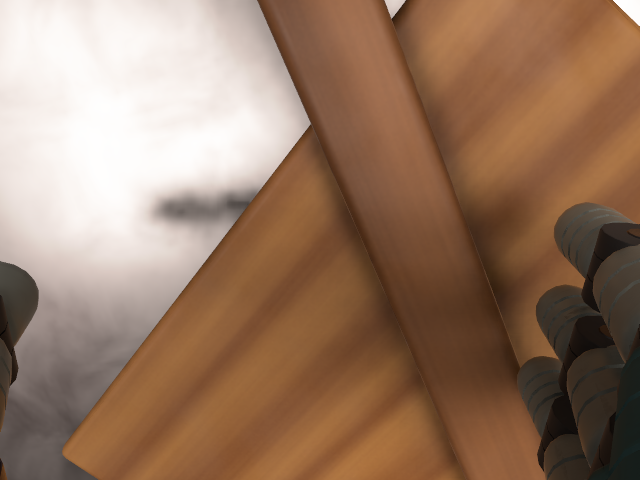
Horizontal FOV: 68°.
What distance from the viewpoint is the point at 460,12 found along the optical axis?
21.6 centimetres

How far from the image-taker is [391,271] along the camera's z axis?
0.757 ft

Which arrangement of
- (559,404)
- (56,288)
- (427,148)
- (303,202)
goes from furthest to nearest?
(56,288) > (303,202) > (427,148) > (559,404)

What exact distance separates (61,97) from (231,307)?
0.145m

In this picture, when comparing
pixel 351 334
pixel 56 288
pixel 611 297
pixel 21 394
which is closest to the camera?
pixel 611 297

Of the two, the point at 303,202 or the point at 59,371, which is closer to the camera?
the point at 303,202

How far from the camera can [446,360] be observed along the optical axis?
0.797 ft

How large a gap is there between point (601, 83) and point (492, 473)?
0.207 m

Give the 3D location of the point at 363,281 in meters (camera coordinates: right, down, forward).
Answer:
(0.024, 0.023, 0.258)

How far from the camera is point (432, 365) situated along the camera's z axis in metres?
0.244

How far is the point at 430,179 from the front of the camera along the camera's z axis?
0.709 ft

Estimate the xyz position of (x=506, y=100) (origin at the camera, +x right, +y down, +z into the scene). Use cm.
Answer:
(8.8, -6.6, 22.5)

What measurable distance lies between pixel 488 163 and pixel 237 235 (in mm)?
134

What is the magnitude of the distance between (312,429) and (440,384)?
0.089 meters

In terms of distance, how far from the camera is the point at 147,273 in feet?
0.924

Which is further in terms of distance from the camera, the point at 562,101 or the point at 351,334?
the point at 351,334

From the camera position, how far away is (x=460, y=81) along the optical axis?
0.224 meters

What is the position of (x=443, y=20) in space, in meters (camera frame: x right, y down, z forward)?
(0.056, -0.100, 0.217)

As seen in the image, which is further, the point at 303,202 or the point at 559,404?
the point at 303,202

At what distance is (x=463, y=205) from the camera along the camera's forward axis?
24.2 cm

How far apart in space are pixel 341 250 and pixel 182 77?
12.2 cm

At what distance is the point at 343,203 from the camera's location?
0.808ft

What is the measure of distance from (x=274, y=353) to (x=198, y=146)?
12.4 centimetres
